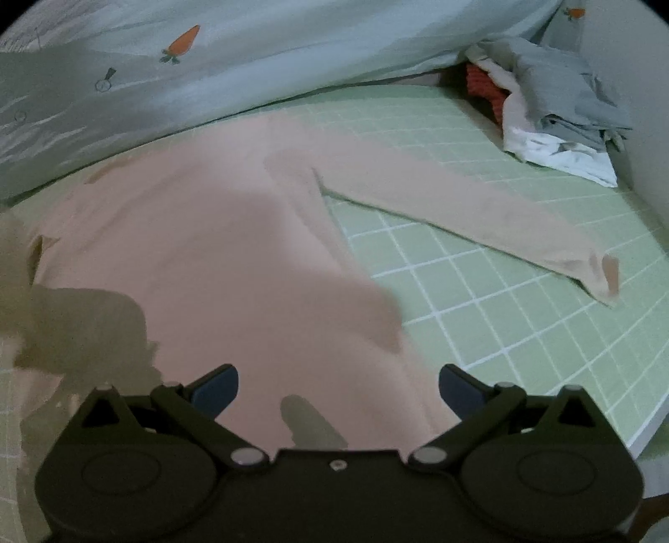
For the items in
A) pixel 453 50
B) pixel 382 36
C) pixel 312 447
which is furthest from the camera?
pixel 453 50

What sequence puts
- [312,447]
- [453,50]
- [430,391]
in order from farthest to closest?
1. [453,50]
2. [430,391]
3. [312,447]

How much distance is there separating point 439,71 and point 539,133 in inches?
11.86

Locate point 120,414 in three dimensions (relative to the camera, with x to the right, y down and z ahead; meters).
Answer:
(-0.056, 0.031, 0.060)

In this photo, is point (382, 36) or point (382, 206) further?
point (382, 36)

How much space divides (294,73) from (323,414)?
0.46m

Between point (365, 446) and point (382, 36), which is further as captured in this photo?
point (382, 36)

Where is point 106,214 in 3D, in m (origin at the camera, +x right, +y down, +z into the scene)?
(-0.272, -0.092, 0.282)

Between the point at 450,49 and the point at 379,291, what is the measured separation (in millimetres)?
512

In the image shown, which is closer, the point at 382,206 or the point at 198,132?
the point at 382,206

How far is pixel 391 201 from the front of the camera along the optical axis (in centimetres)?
28.1

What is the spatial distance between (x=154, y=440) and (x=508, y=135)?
47.8cm

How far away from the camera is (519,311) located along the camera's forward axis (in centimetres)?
21.4

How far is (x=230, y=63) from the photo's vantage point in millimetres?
331

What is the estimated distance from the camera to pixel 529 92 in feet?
0.97

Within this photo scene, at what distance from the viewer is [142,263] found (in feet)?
0.76

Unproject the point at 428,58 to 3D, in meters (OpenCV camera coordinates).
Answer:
(0.162, -0.427, 0.430)

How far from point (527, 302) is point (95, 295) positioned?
0.37 m

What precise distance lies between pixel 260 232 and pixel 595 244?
362 mm

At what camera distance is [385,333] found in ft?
0.67

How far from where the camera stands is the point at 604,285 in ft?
0.75

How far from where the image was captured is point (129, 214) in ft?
0.90

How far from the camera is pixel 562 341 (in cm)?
19.9
